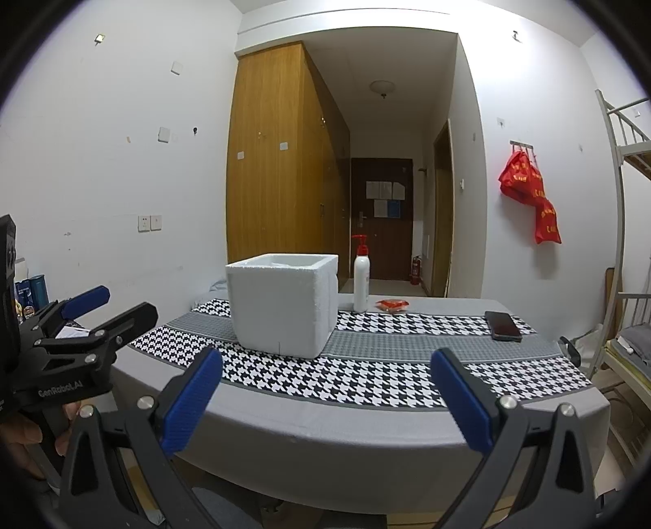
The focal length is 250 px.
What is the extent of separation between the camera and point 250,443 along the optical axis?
0.857 ft

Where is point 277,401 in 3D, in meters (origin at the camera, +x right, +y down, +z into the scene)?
(-0.067, 0.172, 0.309)

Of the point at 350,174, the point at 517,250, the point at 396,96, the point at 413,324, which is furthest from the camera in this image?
the point at 350,174

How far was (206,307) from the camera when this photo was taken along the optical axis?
26.79 inches

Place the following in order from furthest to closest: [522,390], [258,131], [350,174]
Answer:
[350,174] > [258,131] > [522,390]

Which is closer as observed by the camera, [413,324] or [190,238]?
[413,324]

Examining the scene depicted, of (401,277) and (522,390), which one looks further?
(401,277)

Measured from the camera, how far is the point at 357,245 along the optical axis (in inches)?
164.21

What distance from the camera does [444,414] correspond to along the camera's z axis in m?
0.27

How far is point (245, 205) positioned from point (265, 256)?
1.38 meters

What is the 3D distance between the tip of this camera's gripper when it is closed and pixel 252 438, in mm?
235

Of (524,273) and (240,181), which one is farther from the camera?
(240,181)

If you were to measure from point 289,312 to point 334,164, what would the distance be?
9.002 feet

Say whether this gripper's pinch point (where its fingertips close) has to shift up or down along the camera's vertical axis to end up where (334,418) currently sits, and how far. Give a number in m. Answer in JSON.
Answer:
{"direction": "down", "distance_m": 0.142}

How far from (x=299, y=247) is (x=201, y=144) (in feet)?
3.44

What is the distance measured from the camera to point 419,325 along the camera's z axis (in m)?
0.56

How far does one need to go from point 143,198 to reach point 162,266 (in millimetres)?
407

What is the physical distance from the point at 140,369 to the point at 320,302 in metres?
0.36

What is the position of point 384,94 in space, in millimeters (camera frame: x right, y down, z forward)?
(686, -2155, 2300)

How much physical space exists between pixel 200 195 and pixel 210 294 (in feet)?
2.23

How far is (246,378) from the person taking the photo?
361mm

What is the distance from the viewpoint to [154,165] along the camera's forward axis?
1.05m

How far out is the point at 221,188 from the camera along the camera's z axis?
1697 millimetres

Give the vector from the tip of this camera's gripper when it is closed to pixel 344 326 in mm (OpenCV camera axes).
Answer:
(42, 77, 442)

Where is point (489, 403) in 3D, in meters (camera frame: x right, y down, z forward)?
(0.056, 0.044, 0.064)

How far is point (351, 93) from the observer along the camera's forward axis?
2403 millimetres

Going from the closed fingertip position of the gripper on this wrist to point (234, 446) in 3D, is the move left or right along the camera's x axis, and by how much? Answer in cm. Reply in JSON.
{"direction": "left", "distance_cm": 12.6}
